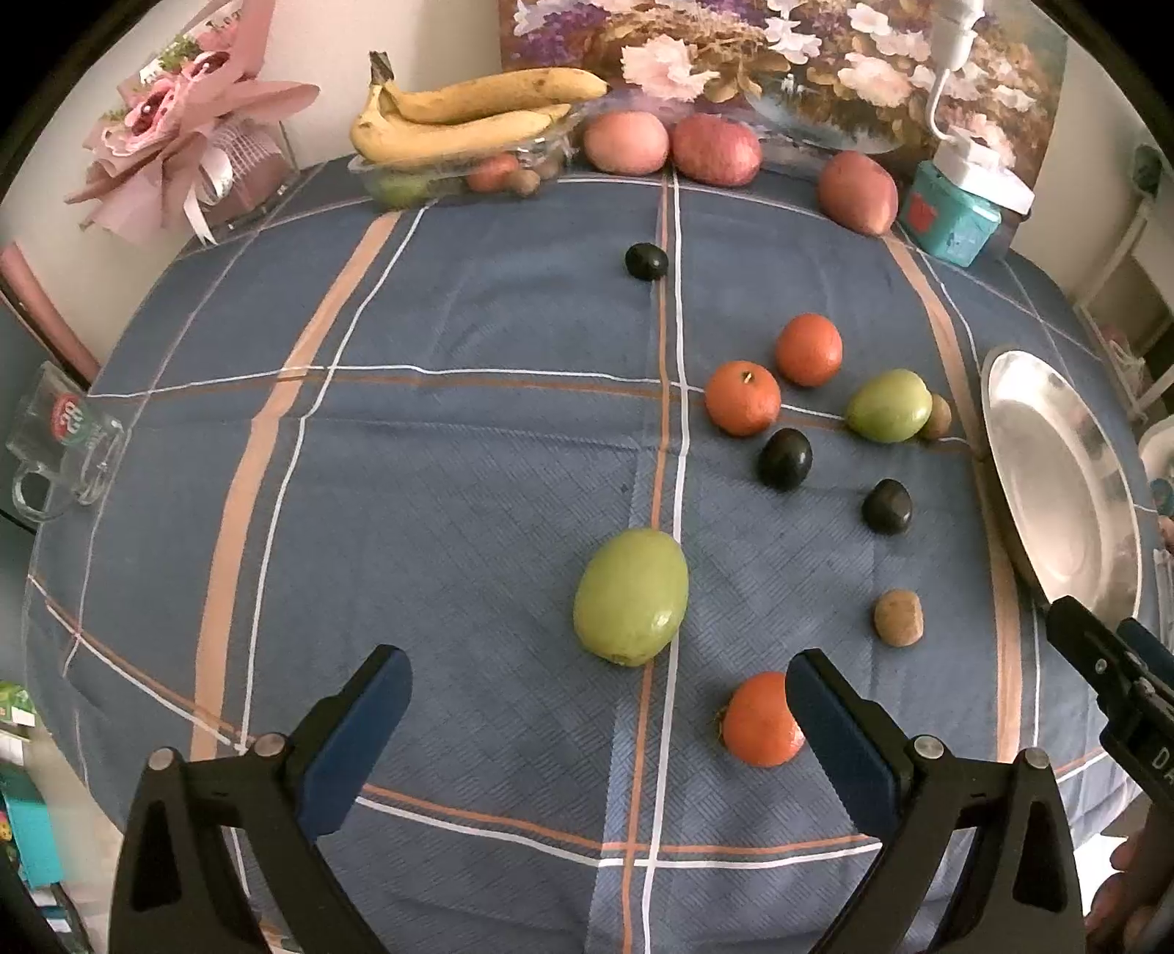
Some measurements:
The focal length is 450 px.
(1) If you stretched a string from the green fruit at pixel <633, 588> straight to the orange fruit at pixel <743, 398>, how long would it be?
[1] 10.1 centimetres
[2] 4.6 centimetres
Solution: 1
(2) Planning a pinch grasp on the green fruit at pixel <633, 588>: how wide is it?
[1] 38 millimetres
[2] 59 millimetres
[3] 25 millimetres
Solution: 1
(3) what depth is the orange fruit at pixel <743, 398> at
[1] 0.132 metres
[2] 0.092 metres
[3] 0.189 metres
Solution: 3
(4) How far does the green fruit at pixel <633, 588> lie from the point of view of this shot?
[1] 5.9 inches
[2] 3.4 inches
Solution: 1
